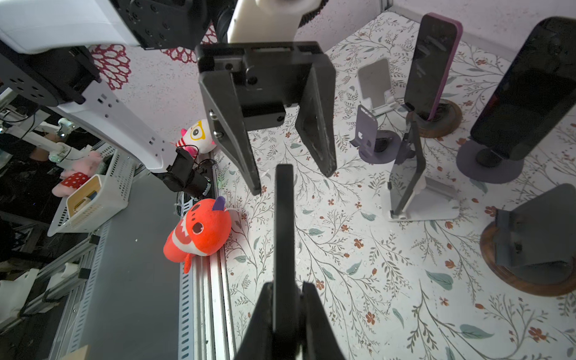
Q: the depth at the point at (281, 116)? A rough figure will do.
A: 20 cm from the camera.
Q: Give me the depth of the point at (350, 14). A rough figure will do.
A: Roughly 70 cm.
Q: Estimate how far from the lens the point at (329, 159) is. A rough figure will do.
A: Depth: 15 cm.
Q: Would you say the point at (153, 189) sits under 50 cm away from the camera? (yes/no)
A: no
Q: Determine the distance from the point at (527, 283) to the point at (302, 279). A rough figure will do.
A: roughly 30 cm
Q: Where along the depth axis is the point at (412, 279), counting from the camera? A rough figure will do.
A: About 31 cm.
